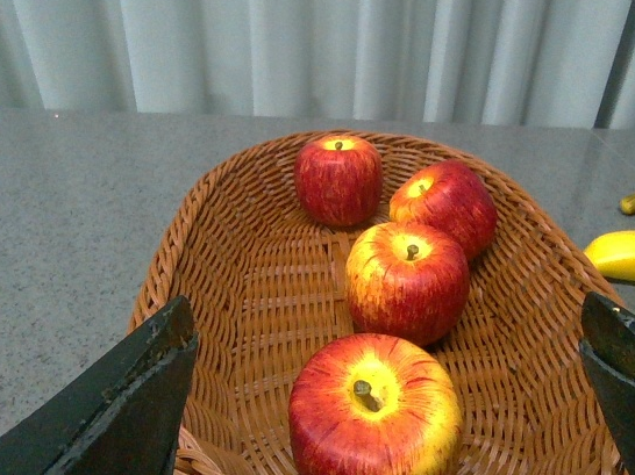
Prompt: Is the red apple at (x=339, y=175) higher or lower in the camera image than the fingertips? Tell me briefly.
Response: In the camera image, the red apple at (x=339, y=175) appears higher than the fingertips.

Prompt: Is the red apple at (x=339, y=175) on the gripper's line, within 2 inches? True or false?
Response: false

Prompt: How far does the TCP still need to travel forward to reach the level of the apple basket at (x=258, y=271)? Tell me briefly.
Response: Still 7.4 inches.

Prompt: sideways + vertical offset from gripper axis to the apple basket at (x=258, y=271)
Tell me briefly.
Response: Go 2.5 inches left and 5.5 inches down.

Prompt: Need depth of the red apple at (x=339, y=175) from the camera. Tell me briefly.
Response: 13.4 inches from the camera.

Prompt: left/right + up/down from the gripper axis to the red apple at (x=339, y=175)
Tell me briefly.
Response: Move the gripper 0.3 inches left and 3.3 inches down.

